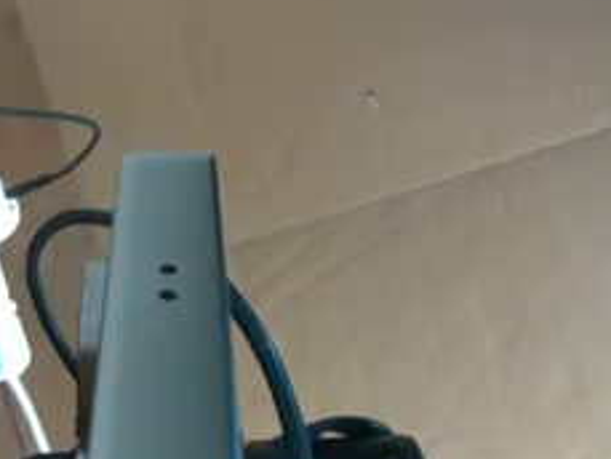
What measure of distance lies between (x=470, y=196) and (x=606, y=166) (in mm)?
144

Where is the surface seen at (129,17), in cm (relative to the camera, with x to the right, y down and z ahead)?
(-20.9, -24.9, 101.1)

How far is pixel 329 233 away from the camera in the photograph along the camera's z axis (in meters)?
1.02

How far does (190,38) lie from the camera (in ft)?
3.31

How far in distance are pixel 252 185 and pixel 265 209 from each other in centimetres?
3.2

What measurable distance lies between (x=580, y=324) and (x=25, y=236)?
24.15 inches

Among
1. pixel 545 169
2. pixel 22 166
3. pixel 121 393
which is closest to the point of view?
pixel 121 393

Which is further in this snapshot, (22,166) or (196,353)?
(22,166)

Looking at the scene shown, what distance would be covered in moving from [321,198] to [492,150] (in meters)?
0.19

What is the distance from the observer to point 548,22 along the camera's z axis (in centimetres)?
99.2

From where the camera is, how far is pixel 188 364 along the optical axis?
0.09 metres

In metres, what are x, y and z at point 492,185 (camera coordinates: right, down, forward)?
(0.201, -0.048, 1.006)

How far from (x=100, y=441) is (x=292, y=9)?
96.0 cm

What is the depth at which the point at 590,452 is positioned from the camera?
1022 millimetres

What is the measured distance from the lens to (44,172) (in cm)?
92.3

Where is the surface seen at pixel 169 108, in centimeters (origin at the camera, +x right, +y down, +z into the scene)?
(-16.3, -14.2, 101.6)

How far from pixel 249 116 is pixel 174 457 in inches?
37.24

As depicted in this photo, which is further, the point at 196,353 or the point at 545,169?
the point at 545,169

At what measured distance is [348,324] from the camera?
1023mm

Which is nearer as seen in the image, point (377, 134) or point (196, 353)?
point (196, 353)

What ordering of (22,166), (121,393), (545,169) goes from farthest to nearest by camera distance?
(545,169) > (22,166) > (121,393)

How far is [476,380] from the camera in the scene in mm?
1022

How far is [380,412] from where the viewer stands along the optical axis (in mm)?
1029
